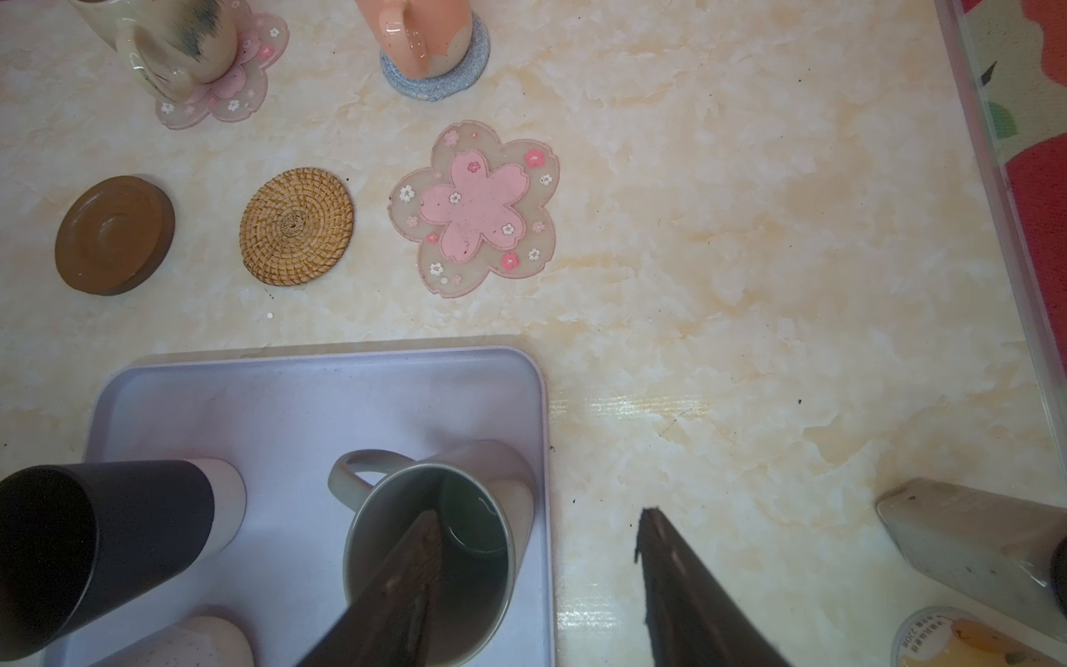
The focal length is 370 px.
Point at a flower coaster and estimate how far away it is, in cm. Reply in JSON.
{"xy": [468, 207], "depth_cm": 32.8}
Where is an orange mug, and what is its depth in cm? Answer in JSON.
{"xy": [420, 31], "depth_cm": 29.2}
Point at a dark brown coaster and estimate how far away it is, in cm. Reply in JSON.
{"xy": [116, 230], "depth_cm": 35.3}
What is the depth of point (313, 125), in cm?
36.4
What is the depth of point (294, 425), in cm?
30.4
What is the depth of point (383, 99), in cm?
36.2
